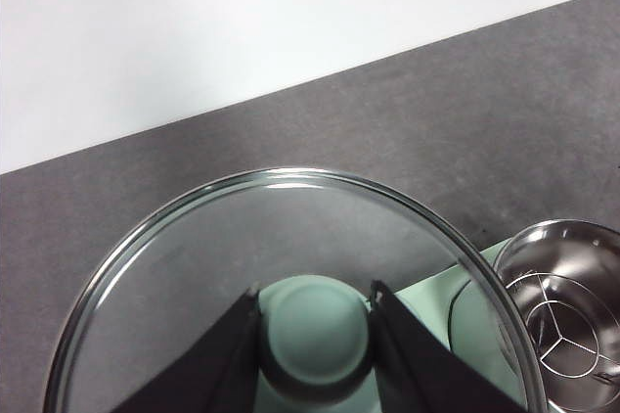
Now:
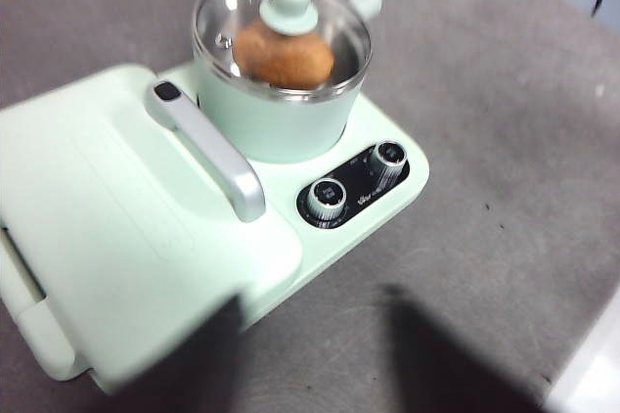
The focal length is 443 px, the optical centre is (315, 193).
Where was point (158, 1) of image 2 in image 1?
[388, 144]
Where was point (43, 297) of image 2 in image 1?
out of view
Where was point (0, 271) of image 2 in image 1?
out of view
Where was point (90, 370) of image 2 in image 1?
out of view
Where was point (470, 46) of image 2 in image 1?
out of view
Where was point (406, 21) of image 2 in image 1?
out of view
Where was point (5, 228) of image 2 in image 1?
out of view
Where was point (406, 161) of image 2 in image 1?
out of view
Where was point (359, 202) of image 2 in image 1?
out of view
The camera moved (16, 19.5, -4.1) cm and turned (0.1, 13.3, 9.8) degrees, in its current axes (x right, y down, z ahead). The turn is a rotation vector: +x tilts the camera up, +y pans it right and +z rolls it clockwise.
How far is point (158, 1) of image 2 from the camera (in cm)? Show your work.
Match in image 1: (388, 144)
Lens distortion: small
With the camera's turn undone = (388, 144) rotated by (-0.1, -13.3, -9.8) degrees = (276, 142)
Shift in y = 142 - 1 = 141 px
Pixels from centre = 142 - 193 = -51 px
Depth = (focal length * move down - pixels from centre * move ahead) / shift = (443 * 19.5 - (-51) * (-4.1)) / 141 = (8638.5 - 209.1) / 141 = 8429.4 / 141 = 59.8 cm
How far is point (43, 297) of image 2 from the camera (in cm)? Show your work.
Match in image 1: out of view, so can't triangulate
Estimated depth ≈ 30.8 cm
